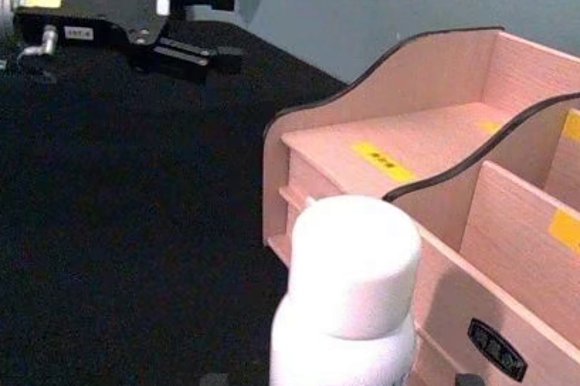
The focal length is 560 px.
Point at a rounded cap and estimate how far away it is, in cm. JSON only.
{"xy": [355, 243], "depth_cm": 14.4}
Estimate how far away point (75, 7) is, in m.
0.372
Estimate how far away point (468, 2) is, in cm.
51.2
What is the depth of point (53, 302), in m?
0.322
